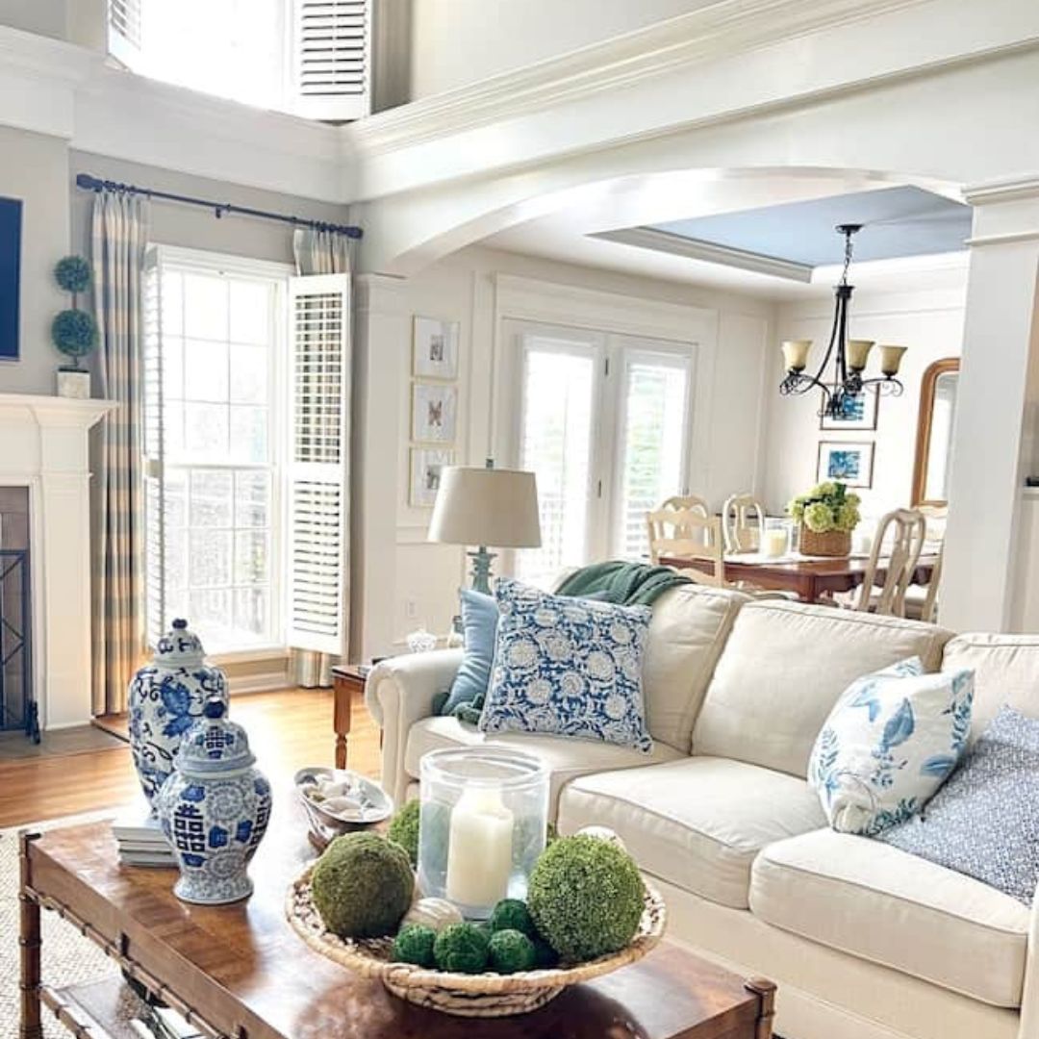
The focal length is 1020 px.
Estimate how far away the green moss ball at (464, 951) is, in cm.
138.4
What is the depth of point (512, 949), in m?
1.395
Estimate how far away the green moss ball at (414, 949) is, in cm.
140.7
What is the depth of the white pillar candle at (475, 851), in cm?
154.4
